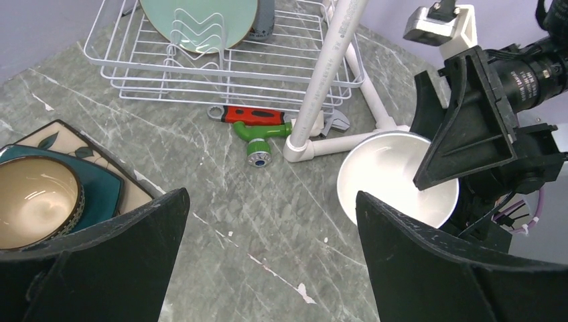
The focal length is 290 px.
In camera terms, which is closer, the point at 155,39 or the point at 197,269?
the point at 197,269

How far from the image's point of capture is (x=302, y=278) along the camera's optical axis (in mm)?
405

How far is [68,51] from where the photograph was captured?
51.6 centimetres

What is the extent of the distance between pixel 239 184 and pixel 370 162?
22.2 centimetres

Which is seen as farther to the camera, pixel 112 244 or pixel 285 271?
pixel 285 271

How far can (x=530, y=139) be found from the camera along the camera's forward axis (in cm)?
40.2

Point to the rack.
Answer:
[167, 74]

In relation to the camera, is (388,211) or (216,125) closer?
(388,211)

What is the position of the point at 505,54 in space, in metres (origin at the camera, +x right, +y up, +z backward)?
(0.207, 0.101, -0.266)

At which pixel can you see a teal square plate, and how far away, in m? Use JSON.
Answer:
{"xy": [100, 194], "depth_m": 0.380}

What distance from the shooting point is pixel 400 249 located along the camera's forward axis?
9.3 cm

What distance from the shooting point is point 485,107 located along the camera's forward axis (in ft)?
0.809

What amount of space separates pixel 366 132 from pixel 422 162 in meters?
0.287

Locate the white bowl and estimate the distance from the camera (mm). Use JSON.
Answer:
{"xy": [394, 178], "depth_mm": 307}

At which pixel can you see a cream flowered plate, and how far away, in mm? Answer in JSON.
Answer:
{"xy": [73, 144], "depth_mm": 419}

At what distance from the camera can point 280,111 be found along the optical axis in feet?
1.706

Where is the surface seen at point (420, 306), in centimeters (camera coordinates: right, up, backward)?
(3.8, -4.0, -7.9)

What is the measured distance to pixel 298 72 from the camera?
591 millimetres

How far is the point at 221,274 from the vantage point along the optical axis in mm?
389

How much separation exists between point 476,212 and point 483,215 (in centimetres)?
1.6

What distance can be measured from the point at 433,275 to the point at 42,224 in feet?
1.425
